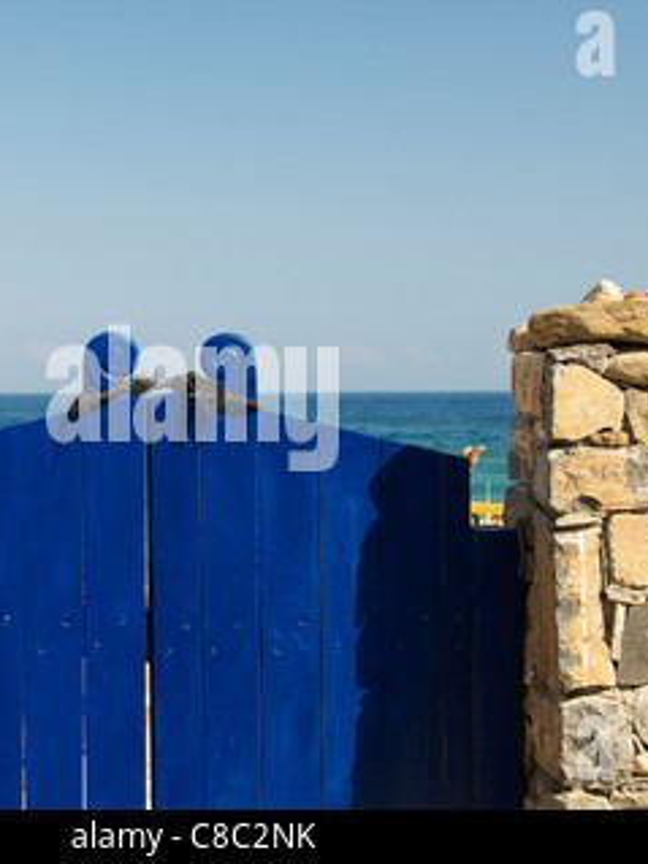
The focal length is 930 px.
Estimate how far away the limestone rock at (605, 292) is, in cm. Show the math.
Opposite edges: (582, 297), (623, 295)
Real size ≈ 11.7 cm
Apparent size = √((623 - 582)² + (297 - 295)²) = 41 px
Distance from the camera = focal length · real size / apparent size = 930 · 11.7 / 41 = 265.4 cm
